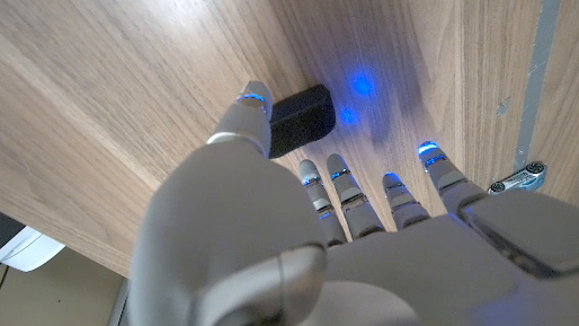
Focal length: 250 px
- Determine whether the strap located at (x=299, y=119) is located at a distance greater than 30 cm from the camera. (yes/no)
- No.
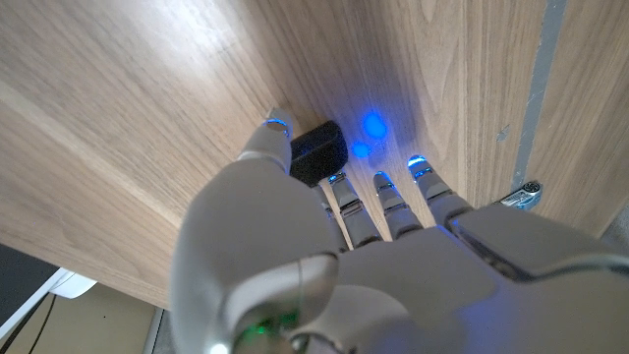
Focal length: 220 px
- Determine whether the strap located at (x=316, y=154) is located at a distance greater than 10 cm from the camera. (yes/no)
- Yes.
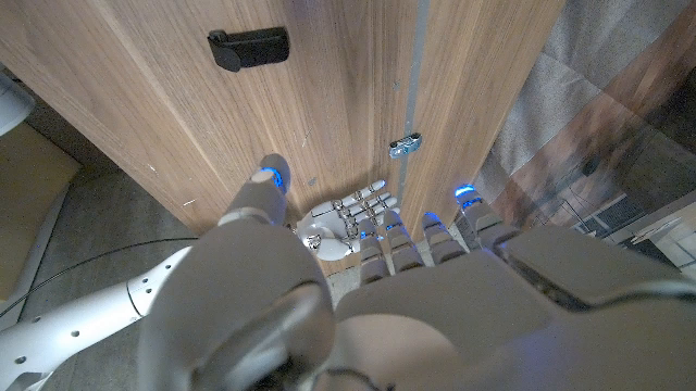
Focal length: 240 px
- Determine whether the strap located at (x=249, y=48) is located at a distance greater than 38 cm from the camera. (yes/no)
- No.
